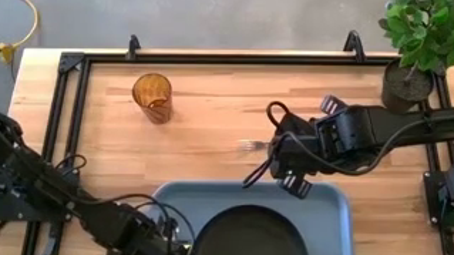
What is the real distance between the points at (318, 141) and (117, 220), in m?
0.355
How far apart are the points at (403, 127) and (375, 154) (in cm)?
5.4
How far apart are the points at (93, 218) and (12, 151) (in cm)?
18.3
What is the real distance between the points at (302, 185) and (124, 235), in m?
0.311
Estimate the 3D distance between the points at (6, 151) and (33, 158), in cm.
10.5
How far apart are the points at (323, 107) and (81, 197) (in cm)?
42.3
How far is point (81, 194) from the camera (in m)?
0.718
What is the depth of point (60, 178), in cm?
69.6
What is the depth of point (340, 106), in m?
0.776
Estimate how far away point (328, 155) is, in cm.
63.6
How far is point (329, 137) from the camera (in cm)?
65.0
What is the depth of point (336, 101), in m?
0.773
